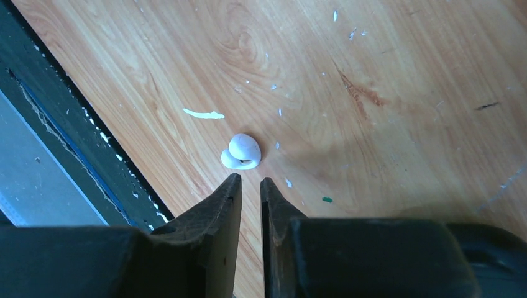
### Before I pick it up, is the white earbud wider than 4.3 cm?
no

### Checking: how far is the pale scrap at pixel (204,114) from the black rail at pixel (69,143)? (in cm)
Approximately 20.3 cm.

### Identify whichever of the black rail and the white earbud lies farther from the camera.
The black rail is farther.

